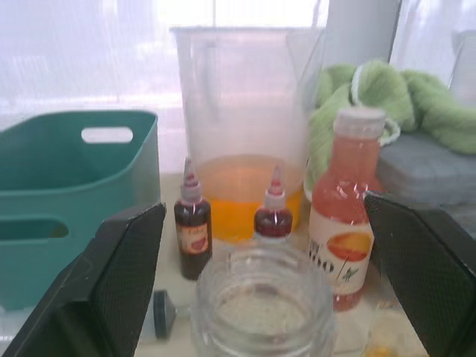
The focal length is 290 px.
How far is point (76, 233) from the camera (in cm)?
23.5
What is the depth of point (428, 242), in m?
0.068
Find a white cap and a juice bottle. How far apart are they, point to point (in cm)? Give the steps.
White cap: at (355, 122), depth ≈ 23.0 cm
Juice bottle: at (339, 227), depth ≈ 25.4 cm
Offset in the image plane ≈ 8.7 cm
Depth offset = 25.4 − 23.0 = 2.4 cm
Total distance = √(offset in the image plane² + depth offset²) = √(8.7² + 2.4²) = 9.0 cm
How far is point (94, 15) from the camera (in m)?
0.533
